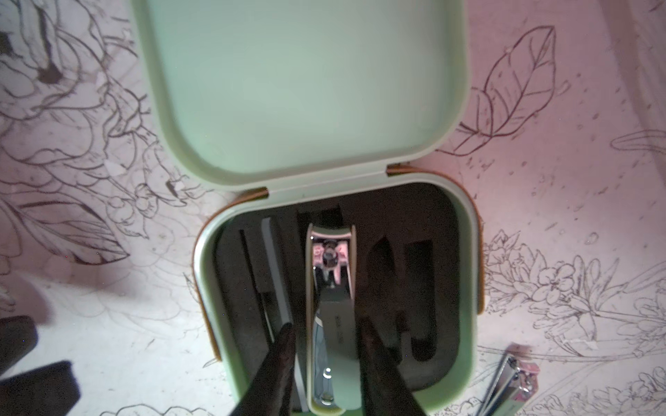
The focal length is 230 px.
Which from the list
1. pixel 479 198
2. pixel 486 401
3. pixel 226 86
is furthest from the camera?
pixel 486 401

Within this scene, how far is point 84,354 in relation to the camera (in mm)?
112

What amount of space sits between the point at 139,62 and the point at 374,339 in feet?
0.421

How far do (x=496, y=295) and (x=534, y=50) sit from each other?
0.105 metres

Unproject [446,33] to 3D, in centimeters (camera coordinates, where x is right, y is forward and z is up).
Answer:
(4.4, 8.7, 5.9)

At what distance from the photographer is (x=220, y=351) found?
0.310ft

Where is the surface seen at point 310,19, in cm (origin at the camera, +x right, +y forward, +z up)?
(-0.6, 7.9, 5.8)

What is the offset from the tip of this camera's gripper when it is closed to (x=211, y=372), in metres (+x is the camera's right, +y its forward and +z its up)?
(-0.060, 0.023, -0.030)

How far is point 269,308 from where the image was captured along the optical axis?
0.097 metres

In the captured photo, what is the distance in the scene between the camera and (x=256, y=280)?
93 millimetres

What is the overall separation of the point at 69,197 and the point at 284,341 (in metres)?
0.104

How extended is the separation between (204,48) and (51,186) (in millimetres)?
84

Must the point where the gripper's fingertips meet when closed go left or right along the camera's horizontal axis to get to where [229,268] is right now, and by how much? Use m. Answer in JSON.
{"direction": "left", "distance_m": 0.038}

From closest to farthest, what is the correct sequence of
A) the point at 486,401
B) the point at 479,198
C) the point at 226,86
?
the point at 226,86 < the point at 479,198 < the point at 486,401

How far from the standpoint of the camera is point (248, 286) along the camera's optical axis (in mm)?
92

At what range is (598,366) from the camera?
5.29 inches

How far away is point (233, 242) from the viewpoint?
8.8 cm

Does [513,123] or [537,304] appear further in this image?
[537,304]

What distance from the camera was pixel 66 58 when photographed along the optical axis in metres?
0.086

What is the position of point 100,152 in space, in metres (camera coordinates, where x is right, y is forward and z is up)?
(-0.091, 0.094, 0.019)

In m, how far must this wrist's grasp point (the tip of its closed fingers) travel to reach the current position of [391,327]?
0.029

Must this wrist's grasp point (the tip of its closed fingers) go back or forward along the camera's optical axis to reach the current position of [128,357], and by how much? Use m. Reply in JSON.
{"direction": "forward", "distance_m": 0.019}

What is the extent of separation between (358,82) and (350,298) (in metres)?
0.074

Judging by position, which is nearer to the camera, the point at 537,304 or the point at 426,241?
the point at 426,241

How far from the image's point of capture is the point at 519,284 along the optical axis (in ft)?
0.389

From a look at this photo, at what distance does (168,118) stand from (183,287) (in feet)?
0.229

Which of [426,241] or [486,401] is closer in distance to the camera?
[426,241]
